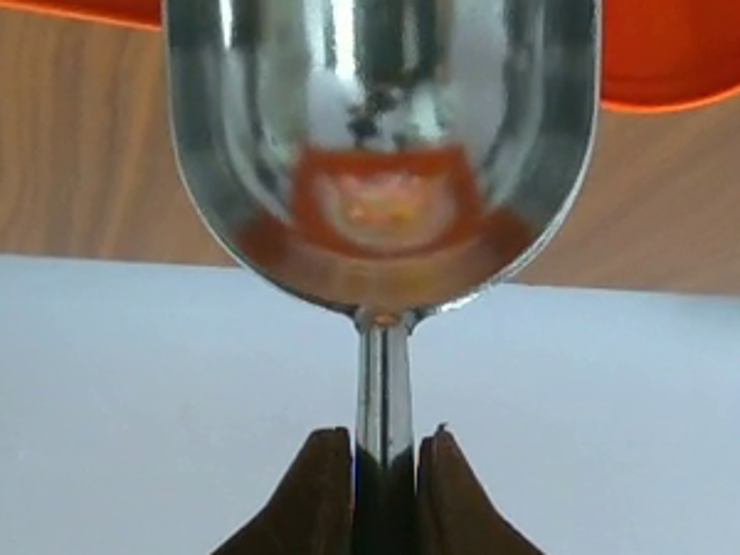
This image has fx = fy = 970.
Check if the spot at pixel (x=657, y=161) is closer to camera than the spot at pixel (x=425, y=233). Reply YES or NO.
NO
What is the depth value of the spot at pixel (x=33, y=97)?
0.295 m
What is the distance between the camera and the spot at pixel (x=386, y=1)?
0.107 m
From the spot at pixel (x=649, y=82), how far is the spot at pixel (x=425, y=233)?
0.096 m
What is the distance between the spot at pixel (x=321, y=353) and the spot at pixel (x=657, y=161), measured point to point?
0.222 m
